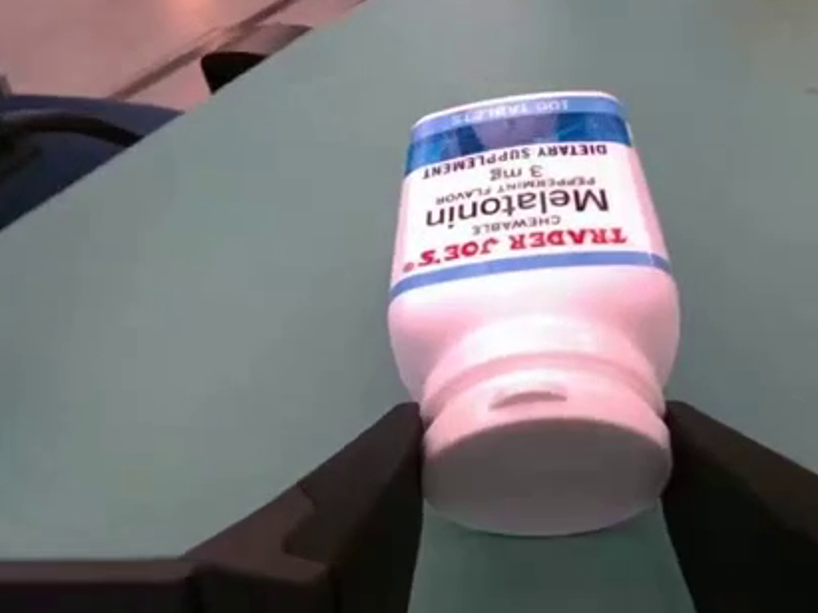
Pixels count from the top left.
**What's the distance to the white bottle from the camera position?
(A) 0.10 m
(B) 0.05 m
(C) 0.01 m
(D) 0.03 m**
(A) 0.10 m

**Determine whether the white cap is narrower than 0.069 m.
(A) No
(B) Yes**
(B) Yes

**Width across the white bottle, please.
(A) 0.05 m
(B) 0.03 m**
(A) 0.05 m

